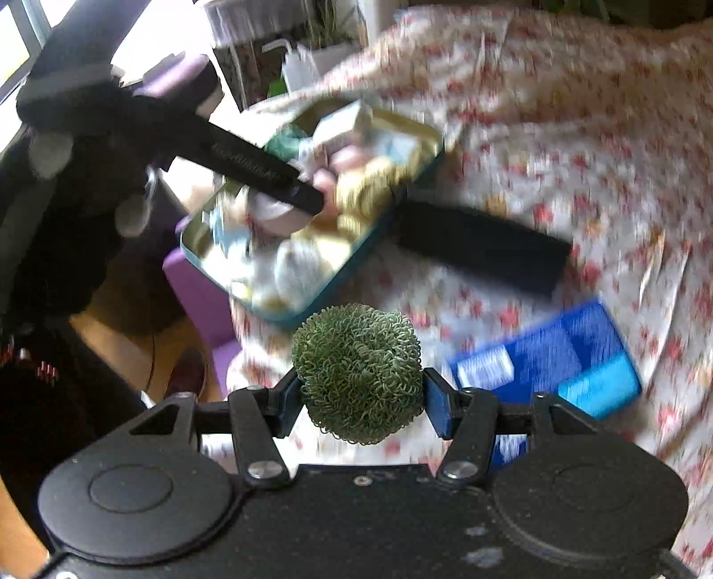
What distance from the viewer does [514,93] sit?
0.363 meters

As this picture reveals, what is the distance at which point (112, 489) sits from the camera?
39mm

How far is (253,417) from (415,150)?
1.194ft

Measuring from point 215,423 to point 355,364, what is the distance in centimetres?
5.2

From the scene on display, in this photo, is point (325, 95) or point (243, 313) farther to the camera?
point (325, 95)

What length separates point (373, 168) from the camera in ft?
1.117

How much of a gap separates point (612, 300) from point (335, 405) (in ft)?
1.044

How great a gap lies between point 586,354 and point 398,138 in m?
0.317

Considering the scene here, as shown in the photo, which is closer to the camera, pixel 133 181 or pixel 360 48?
pixel 133 181

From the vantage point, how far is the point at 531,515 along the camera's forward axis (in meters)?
0.040

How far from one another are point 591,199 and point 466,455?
1.276 ft

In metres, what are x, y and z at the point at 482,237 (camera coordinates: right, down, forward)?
(0.110, -0.052, 0.297)

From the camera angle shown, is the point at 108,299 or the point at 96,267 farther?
the point at 108,299

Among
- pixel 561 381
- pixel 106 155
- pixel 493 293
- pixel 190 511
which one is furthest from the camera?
pixel 493 293

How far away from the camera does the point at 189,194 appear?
1049mm

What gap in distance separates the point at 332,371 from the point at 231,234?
0.816 feet

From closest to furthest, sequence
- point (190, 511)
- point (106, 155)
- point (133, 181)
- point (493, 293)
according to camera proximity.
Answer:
point (190, 511), point (106, 155), point (133, 181), point (493, 293)

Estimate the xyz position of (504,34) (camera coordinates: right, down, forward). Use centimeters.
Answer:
(21.1, -39.4, 36.0)

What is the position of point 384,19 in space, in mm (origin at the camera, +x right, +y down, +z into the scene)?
(35, -516, 469)

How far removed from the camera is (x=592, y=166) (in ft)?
1.102

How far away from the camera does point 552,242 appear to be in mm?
266

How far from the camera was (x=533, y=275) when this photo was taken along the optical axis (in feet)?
0.947

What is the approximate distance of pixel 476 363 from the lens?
0.237 metres
